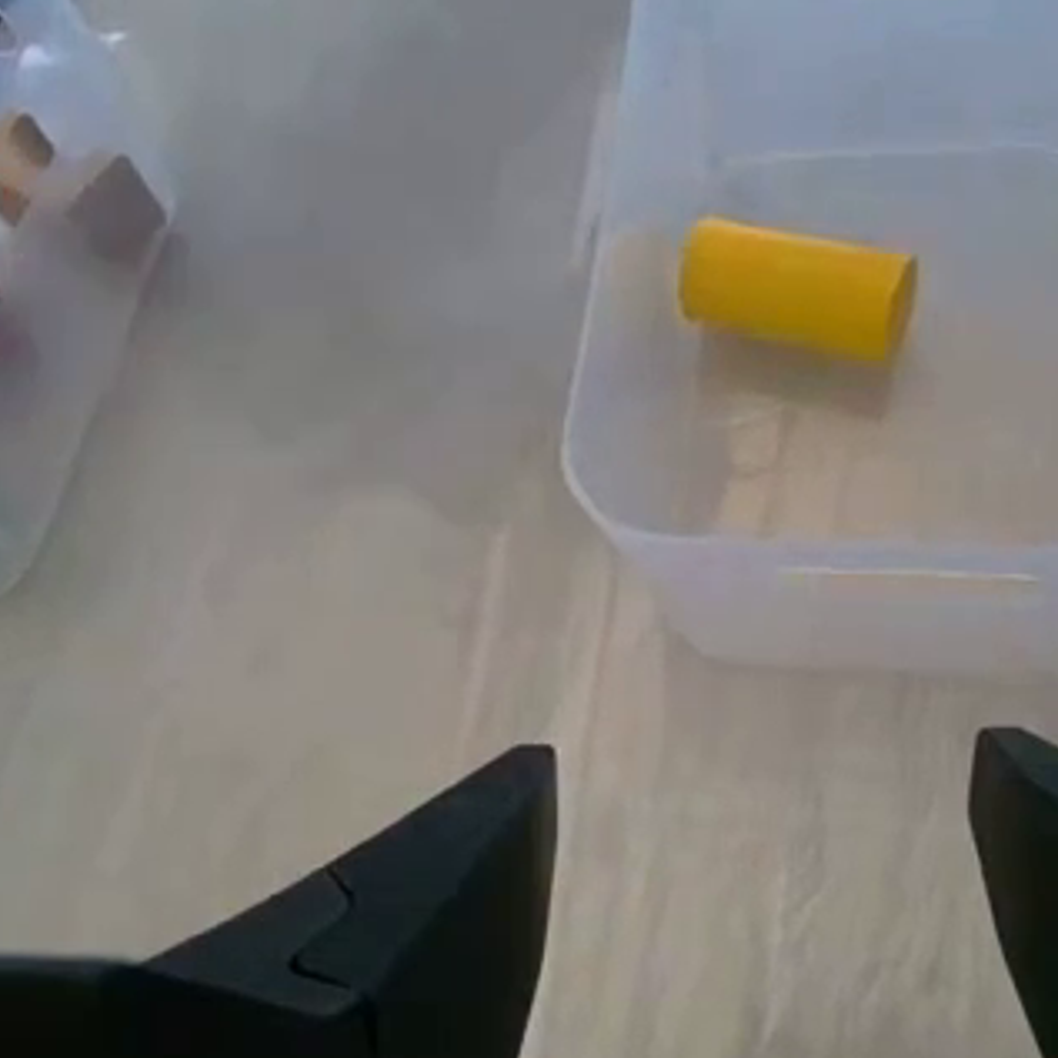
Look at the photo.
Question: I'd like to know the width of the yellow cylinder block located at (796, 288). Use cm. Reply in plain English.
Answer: 2.9 cm wide.

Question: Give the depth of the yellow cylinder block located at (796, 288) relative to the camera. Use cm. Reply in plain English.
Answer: That's 29.1 cm.

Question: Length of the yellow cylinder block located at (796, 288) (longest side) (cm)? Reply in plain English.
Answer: Approximately 6.3 cm.

